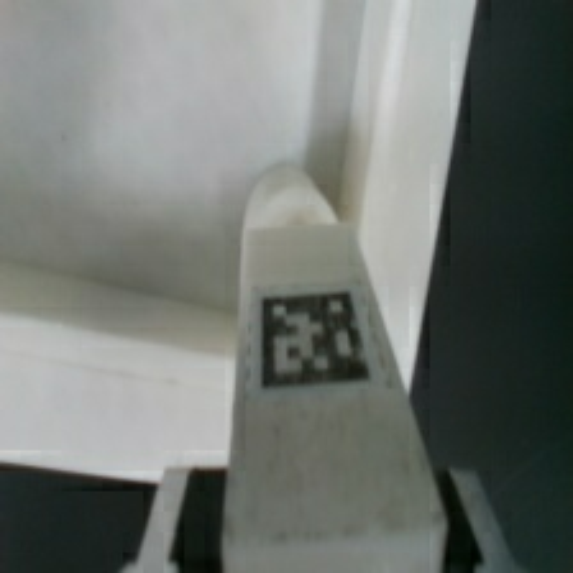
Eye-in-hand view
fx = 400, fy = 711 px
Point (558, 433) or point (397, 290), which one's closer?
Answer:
point (397, 290)
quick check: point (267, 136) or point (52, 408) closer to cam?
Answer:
point (52, 408)
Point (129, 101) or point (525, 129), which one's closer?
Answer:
point (129, 101)
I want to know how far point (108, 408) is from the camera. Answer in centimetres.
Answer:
12.7
